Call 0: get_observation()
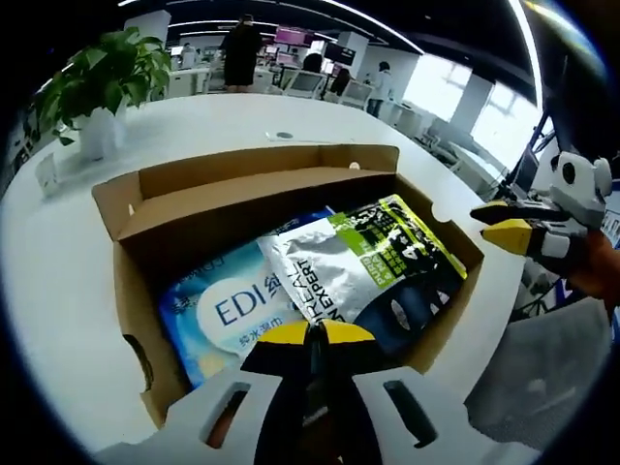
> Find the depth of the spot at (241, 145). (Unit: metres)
0.374 m.
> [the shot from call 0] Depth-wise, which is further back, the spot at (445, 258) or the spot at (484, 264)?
The spot at (484, 264).
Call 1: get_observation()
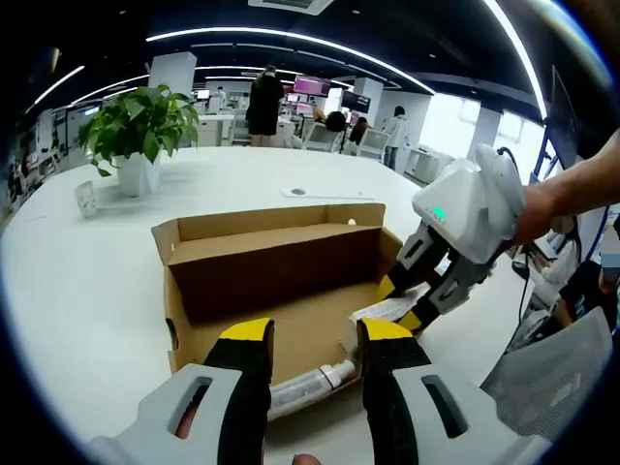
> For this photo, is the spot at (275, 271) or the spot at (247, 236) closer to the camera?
The spot at (275, 271).
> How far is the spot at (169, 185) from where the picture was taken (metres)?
0.476 m.
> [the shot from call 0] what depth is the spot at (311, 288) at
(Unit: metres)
0.131 m.
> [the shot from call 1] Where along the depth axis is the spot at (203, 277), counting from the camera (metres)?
0.187 m.
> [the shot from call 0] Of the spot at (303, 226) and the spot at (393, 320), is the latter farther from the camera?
Nope.
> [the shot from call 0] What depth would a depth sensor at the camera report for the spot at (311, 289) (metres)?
0.130 m.
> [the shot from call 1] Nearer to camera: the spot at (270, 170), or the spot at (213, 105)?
The spot at (270, 170).
